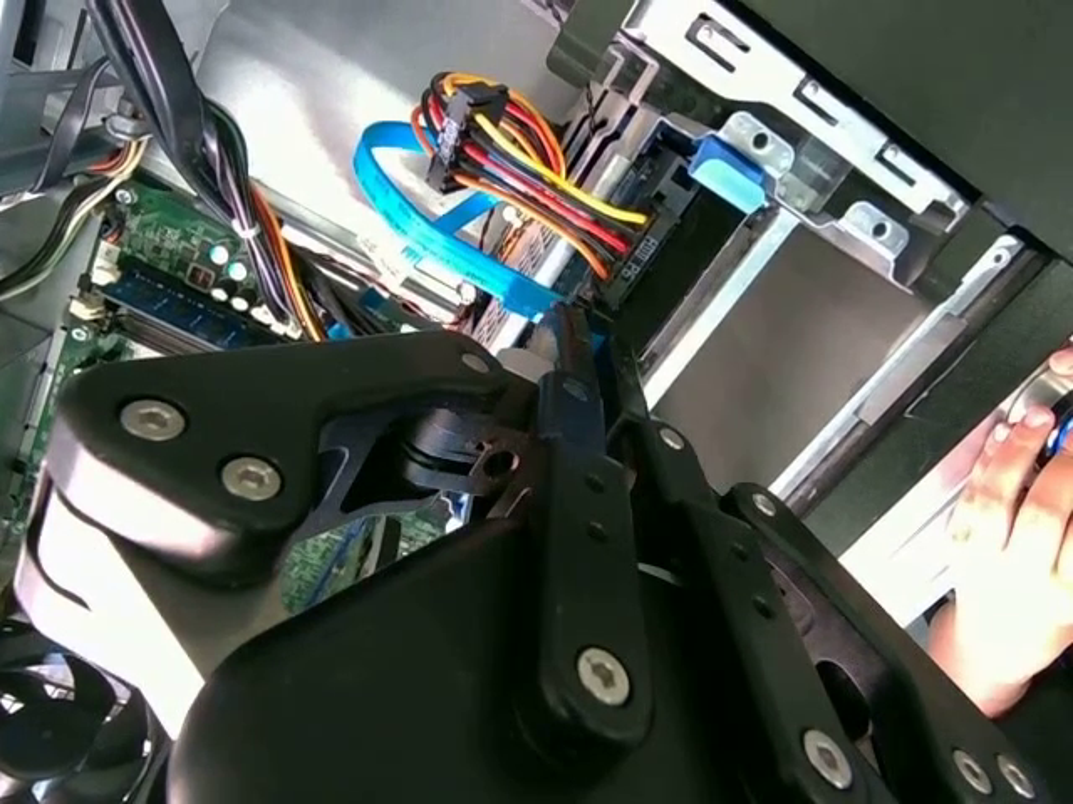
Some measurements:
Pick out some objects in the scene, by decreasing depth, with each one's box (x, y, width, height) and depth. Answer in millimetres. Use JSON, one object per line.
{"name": "green circuit board", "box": [283, 504, 166, 109], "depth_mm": 376}
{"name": "green circuit board", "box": [3, 327, 131, 224], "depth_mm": 307}
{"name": "black computer fan", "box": [0, 620, 163, 184], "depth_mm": 296}
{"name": "green circuit board", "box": [117, 183, 140, 110], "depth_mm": 283}
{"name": "black cable bundle", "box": [0, 179, 109, 121], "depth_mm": 281}
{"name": "black cable bundle", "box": [293, 248, 98, 89], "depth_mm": 250}
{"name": "black cable bundle", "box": [30, 57, 79, 136], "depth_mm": 201}
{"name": "black cable bundle", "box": [87, 0, 211, 322], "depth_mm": 156}
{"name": "multicolored power cable", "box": [411, 74, 236, 206], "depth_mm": 145}

